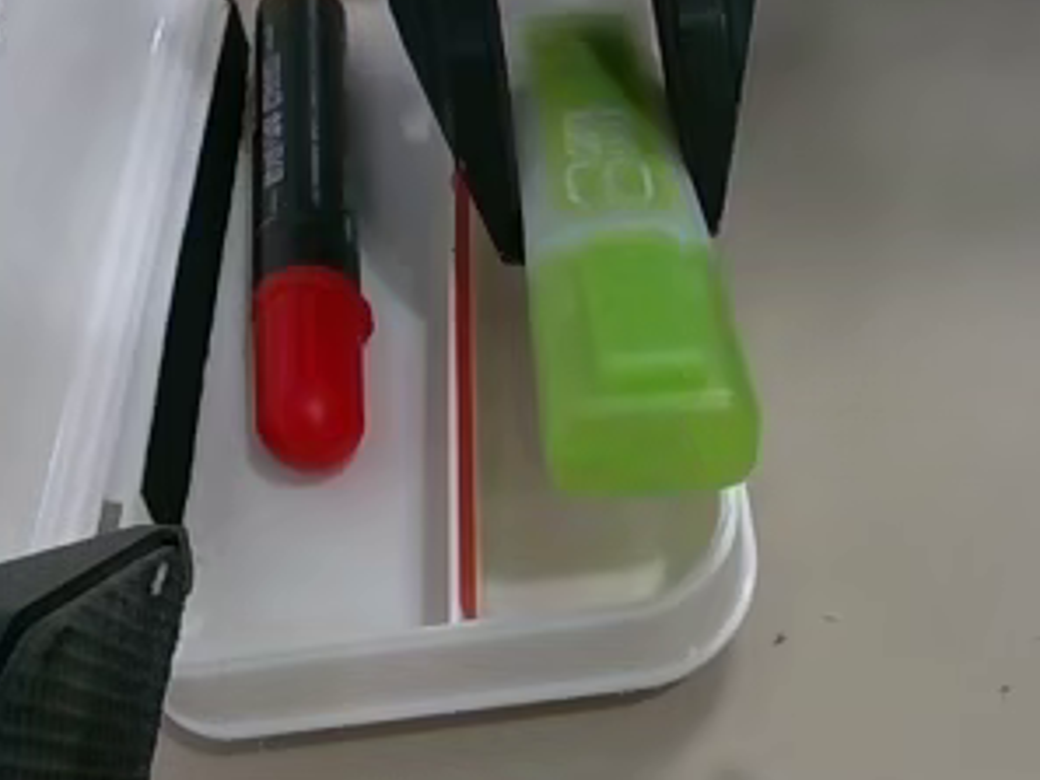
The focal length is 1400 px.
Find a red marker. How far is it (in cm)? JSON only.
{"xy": [306, 215], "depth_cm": 22.8}
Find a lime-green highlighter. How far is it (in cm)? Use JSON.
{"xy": [628, 271], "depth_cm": 17.7}
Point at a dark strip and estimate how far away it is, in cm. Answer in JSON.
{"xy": [197, 246], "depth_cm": 23.7}
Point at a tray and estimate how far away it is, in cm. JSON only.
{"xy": [502, 648], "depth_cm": 17.3}
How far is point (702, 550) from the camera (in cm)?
18.4
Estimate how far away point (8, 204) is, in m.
0.199
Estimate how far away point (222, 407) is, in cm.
22.1
